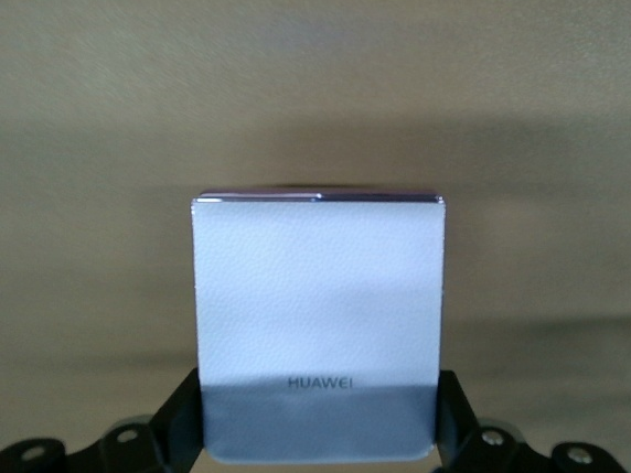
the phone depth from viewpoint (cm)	12
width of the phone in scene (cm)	7
